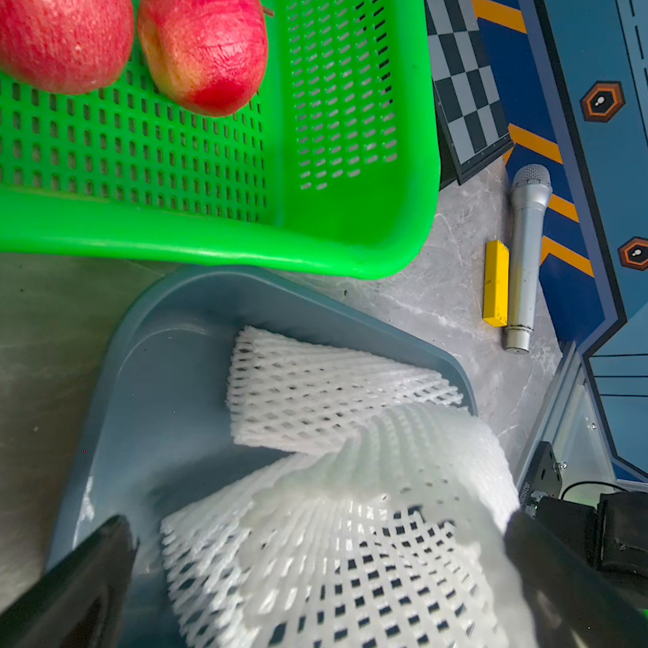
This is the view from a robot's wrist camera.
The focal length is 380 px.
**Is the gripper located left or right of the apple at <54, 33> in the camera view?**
right

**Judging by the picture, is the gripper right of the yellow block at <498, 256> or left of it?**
left

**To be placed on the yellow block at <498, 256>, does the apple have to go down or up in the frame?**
down

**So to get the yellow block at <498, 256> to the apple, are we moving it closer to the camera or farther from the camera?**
closer

